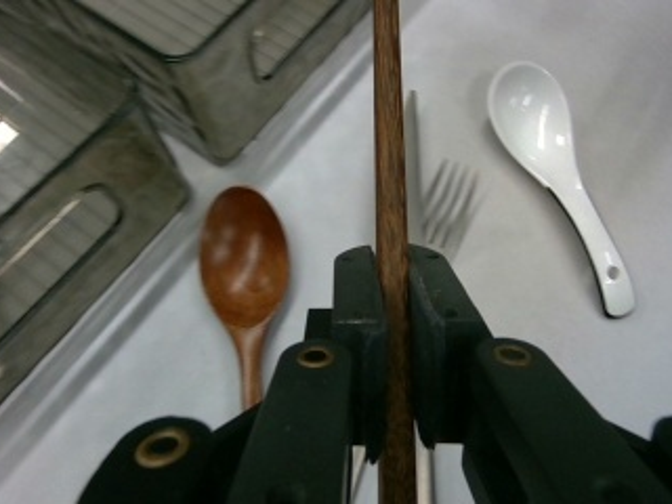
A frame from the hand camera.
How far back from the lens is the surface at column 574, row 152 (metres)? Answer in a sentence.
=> The distance between the lens and the surface at column 574, row 152 is 0.234 metres.
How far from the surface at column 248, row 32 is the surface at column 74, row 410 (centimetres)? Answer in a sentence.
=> In the real scene, the surface at column 74, row 410 and the surface at column 248, row 32 are separated by 17.5 centimetres, point to point.
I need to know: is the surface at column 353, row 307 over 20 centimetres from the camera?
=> no
